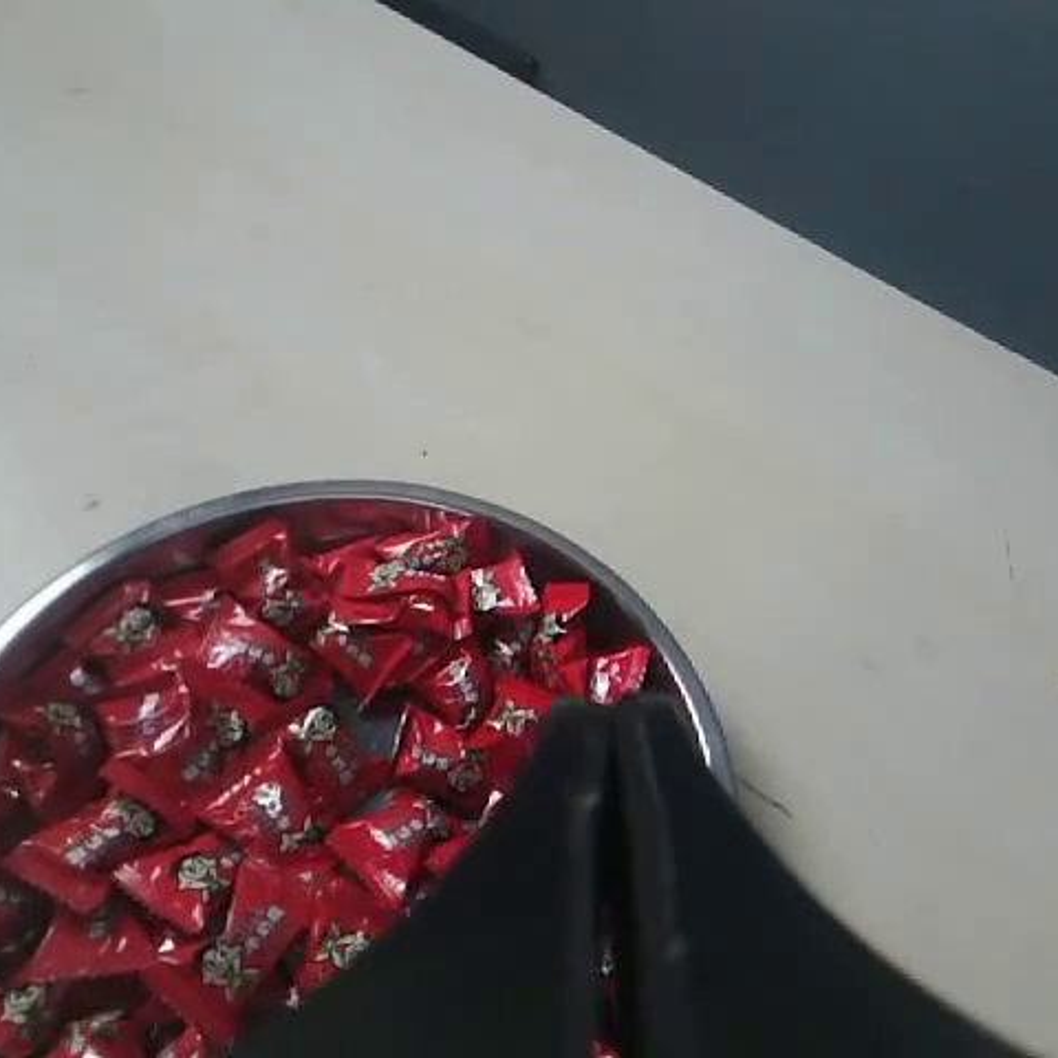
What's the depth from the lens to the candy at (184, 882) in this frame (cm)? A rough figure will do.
30cm
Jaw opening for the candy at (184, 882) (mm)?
25mm
